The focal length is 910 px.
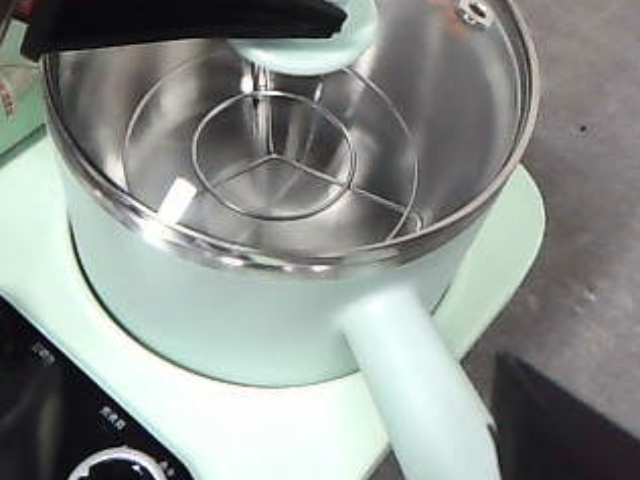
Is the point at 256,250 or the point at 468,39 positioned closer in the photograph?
the point at 256,250

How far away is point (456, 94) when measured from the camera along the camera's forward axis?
31.2 centimetres

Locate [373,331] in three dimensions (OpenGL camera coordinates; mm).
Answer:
(16, -27, -272)

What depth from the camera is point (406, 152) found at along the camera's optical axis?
33.0cm

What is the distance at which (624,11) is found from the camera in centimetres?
53.1

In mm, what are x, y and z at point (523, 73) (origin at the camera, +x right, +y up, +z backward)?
(65, 53, -291)

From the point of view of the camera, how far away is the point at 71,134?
0.266 meters

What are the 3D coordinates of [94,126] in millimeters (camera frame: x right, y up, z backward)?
(-73, 36, -289)

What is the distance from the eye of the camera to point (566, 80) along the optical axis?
1.628ft

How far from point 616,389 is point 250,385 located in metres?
0.172

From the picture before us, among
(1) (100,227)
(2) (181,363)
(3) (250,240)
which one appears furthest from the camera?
(2) (181,363)

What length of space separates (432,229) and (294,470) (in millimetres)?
103

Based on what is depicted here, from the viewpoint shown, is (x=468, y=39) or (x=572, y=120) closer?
(x=468, y=39)

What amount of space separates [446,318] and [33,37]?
0.621 ft

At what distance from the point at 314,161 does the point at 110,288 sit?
0.082 meters

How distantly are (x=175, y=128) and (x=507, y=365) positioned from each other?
21.7 cm

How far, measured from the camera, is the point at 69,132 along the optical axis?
0.871 feet

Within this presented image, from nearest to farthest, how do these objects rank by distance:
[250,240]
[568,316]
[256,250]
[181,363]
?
1. [256,250]
2. [250,240]
3. [181,363]
4. [568,316]

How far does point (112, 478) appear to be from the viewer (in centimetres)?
28.0

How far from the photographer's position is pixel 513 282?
1.184 feet

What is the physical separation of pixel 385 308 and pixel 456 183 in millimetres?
55

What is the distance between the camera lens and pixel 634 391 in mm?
404

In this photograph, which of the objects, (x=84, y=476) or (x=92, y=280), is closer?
(x=84, y=476)
